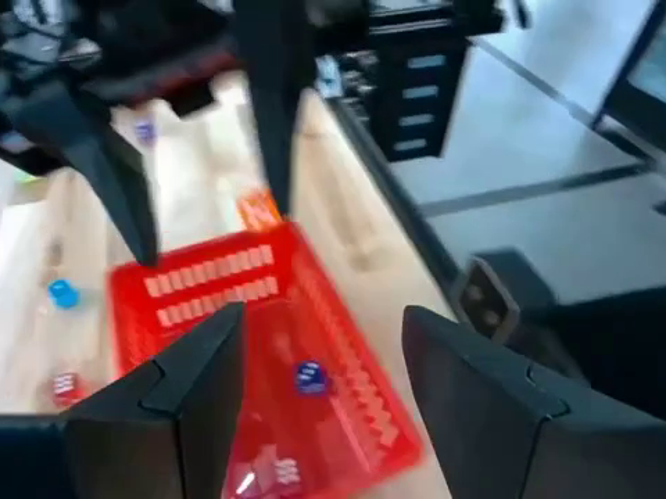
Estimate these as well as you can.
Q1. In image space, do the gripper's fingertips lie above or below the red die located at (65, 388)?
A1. In the image, the gripper's fingertips are above the red die located at (65, 388).

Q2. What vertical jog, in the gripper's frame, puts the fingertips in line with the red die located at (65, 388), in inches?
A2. Approximately 4.1 inches down.

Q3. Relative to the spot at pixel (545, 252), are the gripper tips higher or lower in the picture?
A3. The gripper tips are lower in the picture.

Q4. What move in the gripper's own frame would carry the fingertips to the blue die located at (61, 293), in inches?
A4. It's 6.4 inches to the left, 2.9 inches down and 7.1 inches forward.

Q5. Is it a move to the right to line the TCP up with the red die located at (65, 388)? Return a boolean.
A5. False

